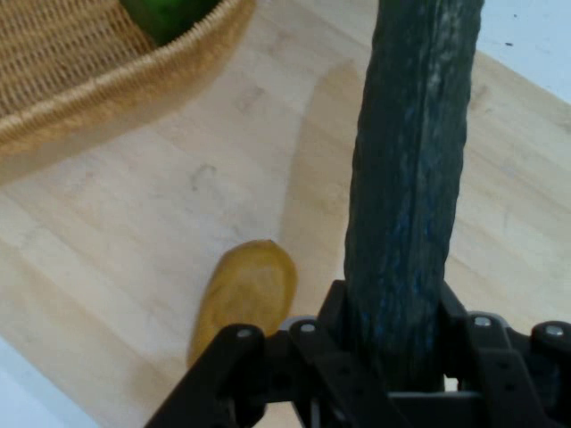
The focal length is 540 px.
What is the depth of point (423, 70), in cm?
14.9
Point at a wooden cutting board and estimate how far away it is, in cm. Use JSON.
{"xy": [121, 214], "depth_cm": 36.0}
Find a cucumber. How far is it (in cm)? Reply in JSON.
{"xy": [411, 128], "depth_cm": 14.9}
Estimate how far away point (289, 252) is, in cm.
35.2
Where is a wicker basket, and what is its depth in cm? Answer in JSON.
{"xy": [78, 64], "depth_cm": 38.6}
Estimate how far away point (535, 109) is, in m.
0.377
